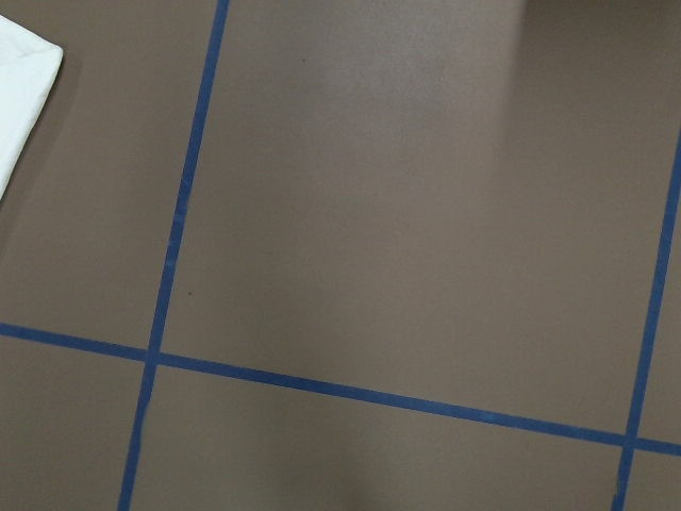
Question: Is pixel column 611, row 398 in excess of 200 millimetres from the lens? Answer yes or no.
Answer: yes

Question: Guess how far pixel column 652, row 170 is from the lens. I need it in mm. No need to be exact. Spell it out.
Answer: four hundred eight millimetres

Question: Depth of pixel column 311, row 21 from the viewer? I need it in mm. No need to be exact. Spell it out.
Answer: four hundred eight millimetres

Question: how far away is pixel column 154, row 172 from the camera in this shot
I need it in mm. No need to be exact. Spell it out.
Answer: four hundred six millimetres

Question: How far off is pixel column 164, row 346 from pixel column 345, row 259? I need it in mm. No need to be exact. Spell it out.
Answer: one hundred sixty-five millimetres

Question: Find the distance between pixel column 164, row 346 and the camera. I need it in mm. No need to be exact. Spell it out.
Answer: four hundred five millimetres

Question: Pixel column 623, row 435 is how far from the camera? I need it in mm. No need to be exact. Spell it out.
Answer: four hundred six millimetres

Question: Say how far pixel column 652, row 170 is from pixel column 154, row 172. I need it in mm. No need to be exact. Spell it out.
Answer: four hundred thirteen millimetres

